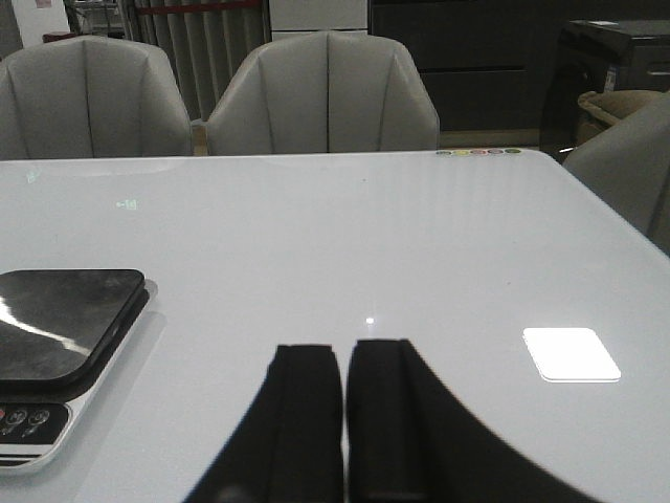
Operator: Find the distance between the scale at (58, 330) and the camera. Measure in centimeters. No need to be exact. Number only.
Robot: 38
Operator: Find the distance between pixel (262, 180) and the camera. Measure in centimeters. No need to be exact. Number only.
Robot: 75
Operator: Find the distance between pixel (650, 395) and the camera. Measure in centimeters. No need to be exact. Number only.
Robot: 35
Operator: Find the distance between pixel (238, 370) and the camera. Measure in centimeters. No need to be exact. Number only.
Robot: 39
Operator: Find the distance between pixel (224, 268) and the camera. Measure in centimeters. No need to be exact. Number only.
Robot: 52
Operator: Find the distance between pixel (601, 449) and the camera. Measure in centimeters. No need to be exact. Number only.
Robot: 31
